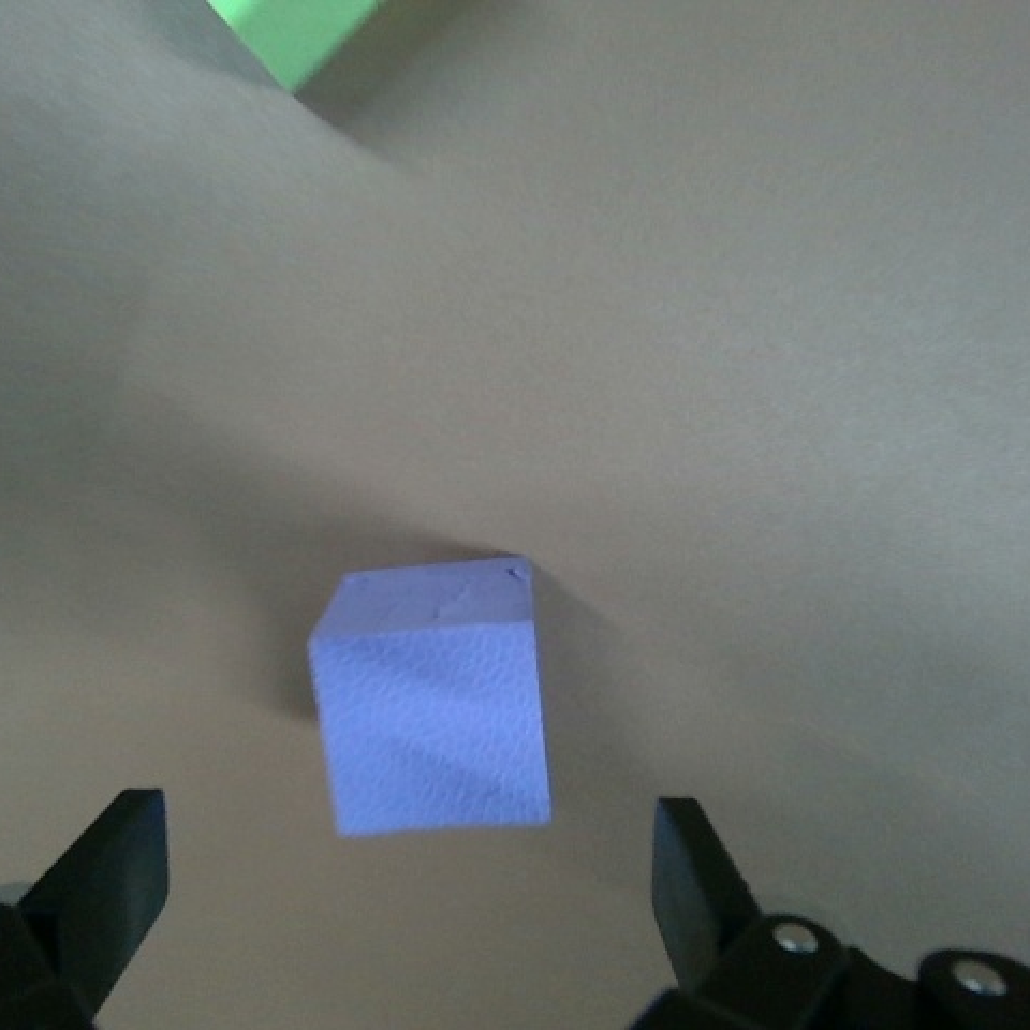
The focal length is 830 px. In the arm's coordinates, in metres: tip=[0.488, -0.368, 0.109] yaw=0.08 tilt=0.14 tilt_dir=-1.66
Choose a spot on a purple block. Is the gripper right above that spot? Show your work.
Purple block: pixel (432, 696)
Spot straight below the gripper: (428, 721)
Gap right in the image ≈ 0.002 m
Gap up in the image ≈ 0.008 m
Image right, in the arm's axes = (cos(yaw), sin(yaw)) = (cos(0.08), sin(0.08)) = (0.997, 0.080)
Image up, in the arm's axes = (-sin(yaw), cos(yaw)) = (-0.080, 0.997)
Move = gap right × image right + gap up × image up = 0.002 × (0.997, 0.080) + 0.008 × (-0.080, 0.997) = (0.001, 0.008) m
Target = tip + move = (0.488, -0.368) + (0.001, 0.008) = (0.489, -0.360) m
Distance to move = √(0.001² + 0.008²) = 0.008 m
Lined up (within 0.02 m)? 0.008 < 0.02, so yes
